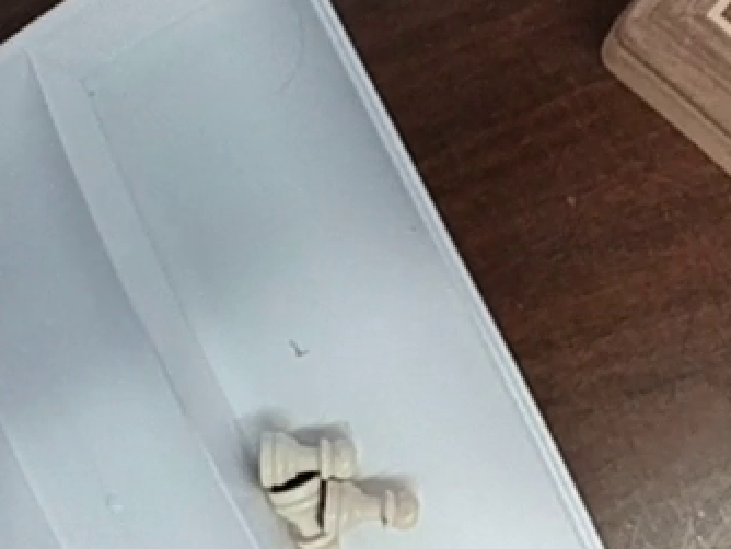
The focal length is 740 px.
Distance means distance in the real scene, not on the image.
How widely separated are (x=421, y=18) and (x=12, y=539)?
208 mm

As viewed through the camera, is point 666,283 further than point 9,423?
No

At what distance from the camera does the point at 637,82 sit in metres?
0.204

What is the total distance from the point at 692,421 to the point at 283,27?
6.89 inches

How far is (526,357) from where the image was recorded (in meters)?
0.213

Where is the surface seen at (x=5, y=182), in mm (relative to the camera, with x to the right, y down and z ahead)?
(-123, -33, 232)

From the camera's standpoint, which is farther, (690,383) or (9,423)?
(9,423)

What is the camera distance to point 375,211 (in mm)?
216

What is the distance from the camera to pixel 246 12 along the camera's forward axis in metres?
0.223

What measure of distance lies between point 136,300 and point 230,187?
0.047 m

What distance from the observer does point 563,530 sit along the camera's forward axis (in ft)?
0.677

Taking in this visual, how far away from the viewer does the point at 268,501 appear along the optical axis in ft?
0.680

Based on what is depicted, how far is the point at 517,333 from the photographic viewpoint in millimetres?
214

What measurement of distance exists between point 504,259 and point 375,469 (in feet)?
0.240

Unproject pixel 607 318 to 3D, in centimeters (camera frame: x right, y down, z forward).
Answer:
(7.2, 1.2, 21.0)

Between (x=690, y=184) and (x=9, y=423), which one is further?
(x=9, y=423)

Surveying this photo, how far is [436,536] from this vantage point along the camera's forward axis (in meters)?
0.211

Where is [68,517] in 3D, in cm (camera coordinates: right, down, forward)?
(-10.1, 7.9, 22.5)

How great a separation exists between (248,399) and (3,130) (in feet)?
0.415

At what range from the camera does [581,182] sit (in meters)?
0.213

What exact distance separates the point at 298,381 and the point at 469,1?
0.421 ft
